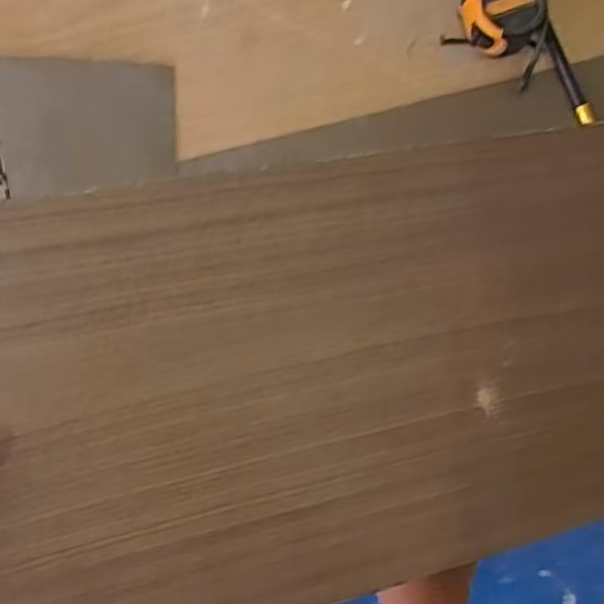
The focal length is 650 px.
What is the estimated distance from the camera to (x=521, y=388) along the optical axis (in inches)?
21.33

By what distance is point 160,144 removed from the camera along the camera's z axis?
0.60 m

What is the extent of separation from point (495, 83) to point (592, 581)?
104.4cm

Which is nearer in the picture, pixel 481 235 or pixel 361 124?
pixel 481 235

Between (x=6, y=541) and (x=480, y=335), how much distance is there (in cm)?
37.8

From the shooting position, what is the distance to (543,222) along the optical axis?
571 millimetres

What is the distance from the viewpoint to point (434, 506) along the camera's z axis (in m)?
0.51

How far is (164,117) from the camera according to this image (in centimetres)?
60.2

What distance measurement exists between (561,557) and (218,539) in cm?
104.6

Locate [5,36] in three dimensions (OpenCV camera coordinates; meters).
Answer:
(-0.260, -0.227, 0.590)

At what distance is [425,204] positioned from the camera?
534 millimetres

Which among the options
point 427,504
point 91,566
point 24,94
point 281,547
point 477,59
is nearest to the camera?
point 91,566

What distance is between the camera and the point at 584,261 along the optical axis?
0.58 m

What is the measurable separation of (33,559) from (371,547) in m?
0.25

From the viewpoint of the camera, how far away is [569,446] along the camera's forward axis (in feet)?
1.80

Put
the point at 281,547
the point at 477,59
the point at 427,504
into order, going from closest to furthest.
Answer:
the point at 281,547 → the point at 427,504 → the point at 477,59

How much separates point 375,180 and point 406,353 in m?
0.13

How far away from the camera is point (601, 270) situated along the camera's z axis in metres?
0.58

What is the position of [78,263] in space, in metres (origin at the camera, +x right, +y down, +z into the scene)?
(-0.147, -0.024, 0.425)

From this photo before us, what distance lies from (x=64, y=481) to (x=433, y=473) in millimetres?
280

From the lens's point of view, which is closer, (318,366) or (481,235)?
(318,366)

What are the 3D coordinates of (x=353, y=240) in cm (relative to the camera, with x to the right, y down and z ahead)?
(3.5, -4.2, 50.4)

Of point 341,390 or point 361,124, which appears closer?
point 341,390
